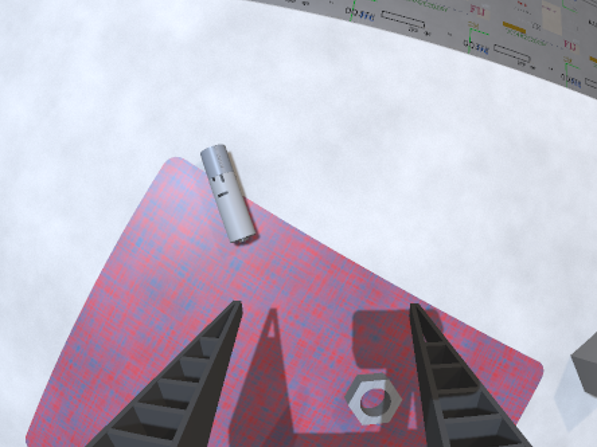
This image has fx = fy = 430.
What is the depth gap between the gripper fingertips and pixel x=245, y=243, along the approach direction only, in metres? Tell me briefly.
About 0.061 m, forward only.
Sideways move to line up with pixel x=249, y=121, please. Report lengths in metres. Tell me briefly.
0.047 m to the left to line up with pixel x=249, y=121.
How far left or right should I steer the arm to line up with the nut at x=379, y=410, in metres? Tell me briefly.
Roughly 0.026 m to the right for the nut at x=379, y=410.
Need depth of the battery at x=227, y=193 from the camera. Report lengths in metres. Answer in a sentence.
The depth is 0.210 m.
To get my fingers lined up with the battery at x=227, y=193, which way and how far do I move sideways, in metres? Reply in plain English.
0.052 m to the left to line up with the battery at x=227, y=193.
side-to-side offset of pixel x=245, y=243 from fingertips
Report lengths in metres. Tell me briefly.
Looks like 0.046 m to the left.
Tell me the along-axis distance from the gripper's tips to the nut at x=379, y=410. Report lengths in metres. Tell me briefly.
0.020 m or so.
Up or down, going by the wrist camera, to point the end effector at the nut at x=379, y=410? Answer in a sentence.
Move the hand down.
